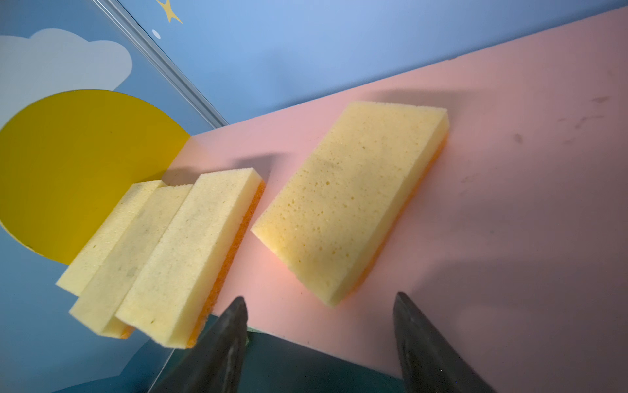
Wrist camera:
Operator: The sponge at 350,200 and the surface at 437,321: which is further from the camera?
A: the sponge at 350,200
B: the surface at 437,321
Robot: A
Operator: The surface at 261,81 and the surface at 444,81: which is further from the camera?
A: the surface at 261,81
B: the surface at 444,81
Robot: A
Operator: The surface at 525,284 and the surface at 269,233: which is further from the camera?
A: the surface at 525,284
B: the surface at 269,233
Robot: B
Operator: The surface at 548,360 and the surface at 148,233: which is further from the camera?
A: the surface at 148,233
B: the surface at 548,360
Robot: A
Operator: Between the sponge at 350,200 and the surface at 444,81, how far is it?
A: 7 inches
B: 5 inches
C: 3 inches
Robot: B
